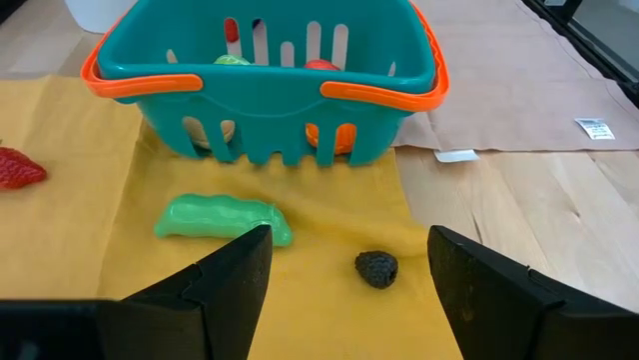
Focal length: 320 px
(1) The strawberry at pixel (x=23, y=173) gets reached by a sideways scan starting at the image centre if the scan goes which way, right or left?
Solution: left
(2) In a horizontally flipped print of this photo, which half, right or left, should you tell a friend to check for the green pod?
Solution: right
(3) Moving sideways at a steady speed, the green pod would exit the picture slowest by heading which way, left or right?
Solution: right
